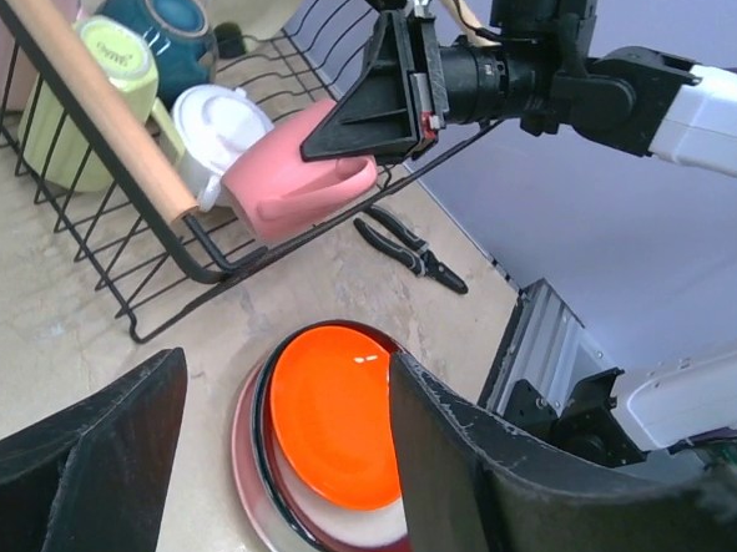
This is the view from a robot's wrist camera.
Moving the white mug at (218, 121) away from the photo's centre by pushing: which side is the pusher on, left or right? -> right
Is the yellow-green mug at (120, 51) in the direction the gripper goes when it moves right in the camera image? -> no
